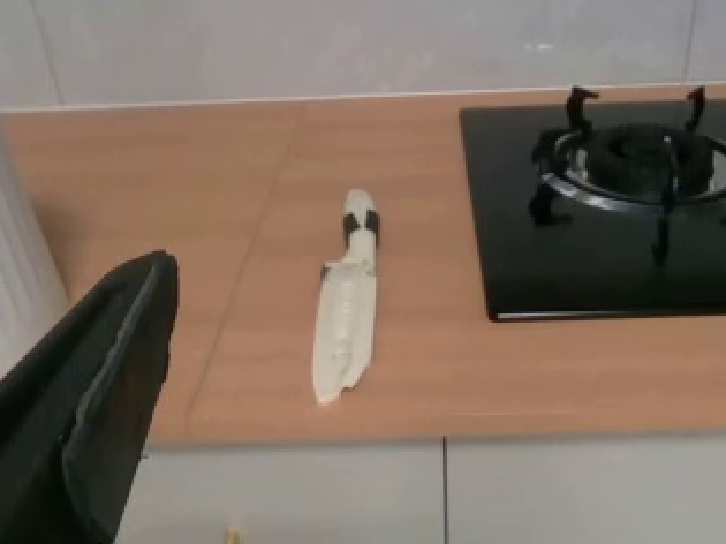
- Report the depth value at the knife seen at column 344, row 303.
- Roughly 0.509 m.
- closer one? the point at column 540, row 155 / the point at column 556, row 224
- The point at column 556, row 224 sits closer.
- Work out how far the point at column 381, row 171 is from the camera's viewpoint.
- It's about 0.693 m away.
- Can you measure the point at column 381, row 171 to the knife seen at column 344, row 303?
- It's about 0.218 m.
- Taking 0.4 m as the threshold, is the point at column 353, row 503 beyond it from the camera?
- Yes.
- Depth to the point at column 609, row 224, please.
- Around 0.586 m.
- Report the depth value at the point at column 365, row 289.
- It's 0.527 m away.
